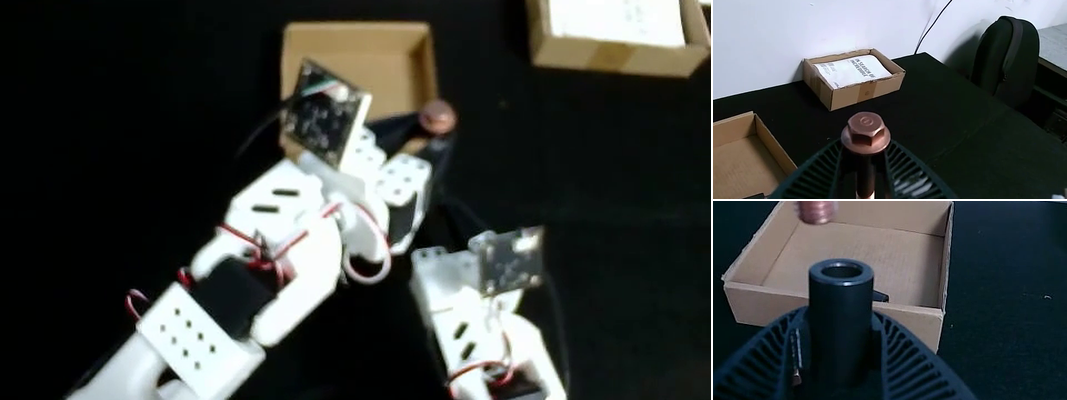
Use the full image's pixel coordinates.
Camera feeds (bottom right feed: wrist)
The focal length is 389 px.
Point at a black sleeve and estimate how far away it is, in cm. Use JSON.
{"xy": [840, 301], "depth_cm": 10.9}
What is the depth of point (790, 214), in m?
0.379
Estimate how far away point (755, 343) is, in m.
0.108
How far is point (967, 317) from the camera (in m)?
0.303
